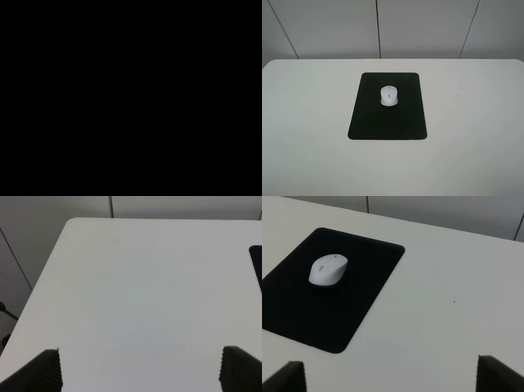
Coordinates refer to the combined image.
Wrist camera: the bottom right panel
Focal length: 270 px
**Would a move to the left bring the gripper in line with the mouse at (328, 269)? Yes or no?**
Yes.

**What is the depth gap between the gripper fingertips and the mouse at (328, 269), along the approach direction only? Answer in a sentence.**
The forward distance from the fingertips along the gripper's pointing direction to the mouse at (328, 269) is 0.42 meters.

